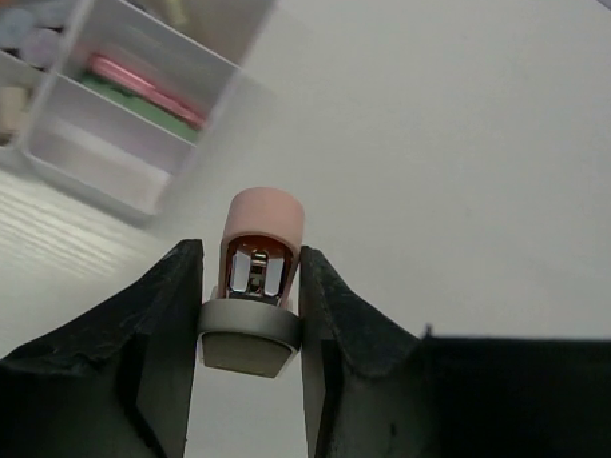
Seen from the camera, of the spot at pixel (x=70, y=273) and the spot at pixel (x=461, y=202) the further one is the spot at pixel (x=461, y=202).
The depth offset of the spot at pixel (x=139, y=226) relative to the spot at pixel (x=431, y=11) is -12.9 cm.
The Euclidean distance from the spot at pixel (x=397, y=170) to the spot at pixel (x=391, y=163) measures 0.9 cm.
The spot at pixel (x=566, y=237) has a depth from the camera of 55.1 cm.
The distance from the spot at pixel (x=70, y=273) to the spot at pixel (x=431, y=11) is 41.3 cm.
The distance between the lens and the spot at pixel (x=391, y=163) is 48.1 cm.
